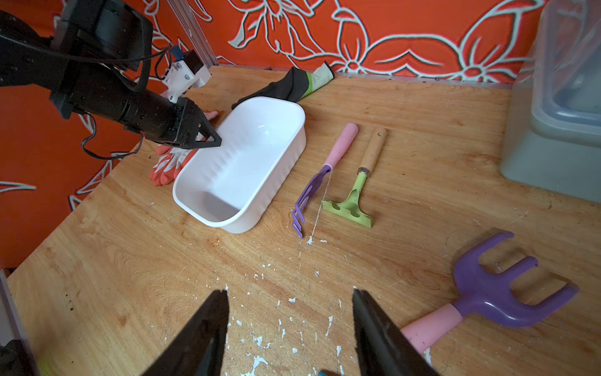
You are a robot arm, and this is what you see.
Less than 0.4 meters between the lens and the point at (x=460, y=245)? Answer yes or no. yes
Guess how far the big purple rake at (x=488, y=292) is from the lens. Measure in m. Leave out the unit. 0.217
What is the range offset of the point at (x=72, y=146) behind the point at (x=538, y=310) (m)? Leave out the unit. 0.313
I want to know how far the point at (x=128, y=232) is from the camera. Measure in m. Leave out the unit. 0.421
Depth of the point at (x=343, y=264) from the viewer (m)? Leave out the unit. 0.285
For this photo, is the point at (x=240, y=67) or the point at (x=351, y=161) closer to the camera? point at (x=351, y=161)
